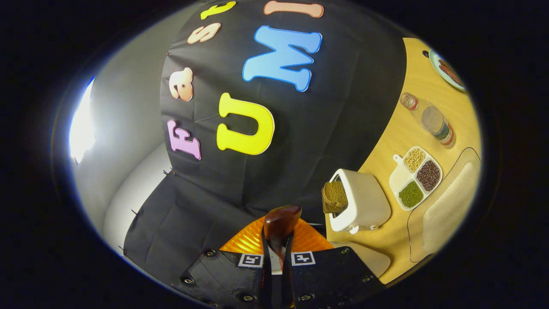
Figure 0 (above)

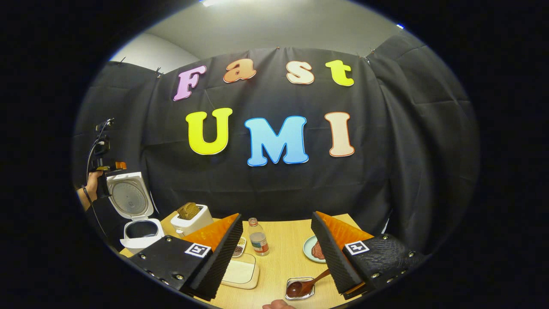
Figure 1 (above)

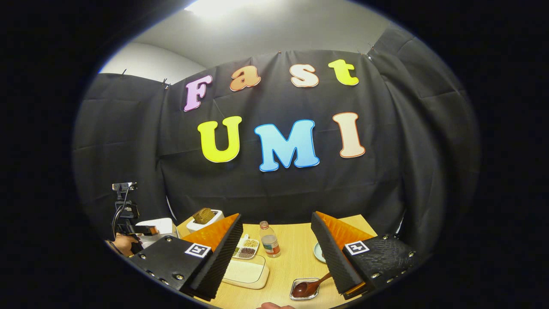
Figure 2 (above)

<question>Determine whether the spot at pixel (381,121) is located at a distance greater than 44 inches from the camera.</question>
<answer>no</answer>
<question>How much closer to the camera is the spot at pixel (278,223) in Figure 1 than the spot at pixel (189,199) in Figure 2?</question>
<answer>6.9 inches</answer>
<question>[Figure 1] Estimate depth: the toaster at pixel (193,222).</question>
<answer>approx. 16.3 inches</answer>
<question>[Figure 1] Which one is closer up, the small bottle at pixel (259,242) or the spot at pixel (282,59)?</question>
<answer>the small bottle at pixel (259,242)</answer>
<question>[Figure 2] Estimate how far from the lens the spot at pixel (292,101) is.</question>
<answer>approx. 29.6 inches</answer>
